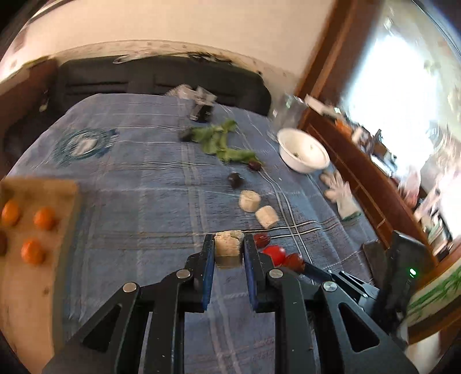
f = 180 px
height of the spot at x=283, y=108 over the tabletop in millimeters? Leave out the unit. 94
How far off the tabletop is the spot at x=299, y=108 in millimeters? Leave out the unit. 117
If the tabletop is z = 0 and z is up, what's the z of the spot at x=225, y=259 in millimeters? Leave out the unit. 96
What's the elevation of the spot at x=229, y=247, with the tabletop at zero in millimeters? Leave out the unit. 102
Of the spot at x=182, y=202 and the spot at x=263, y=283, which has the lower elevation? spot at x=182, y=202
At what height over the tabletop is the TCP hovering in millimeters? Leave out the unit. 86
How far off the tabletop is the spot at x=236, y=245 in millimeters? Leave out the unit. 104
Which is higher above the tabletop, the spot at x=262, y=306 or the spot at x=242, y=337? spot at x=262, y=306
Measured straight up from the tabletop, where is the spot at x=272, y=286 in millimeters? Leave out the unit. 127
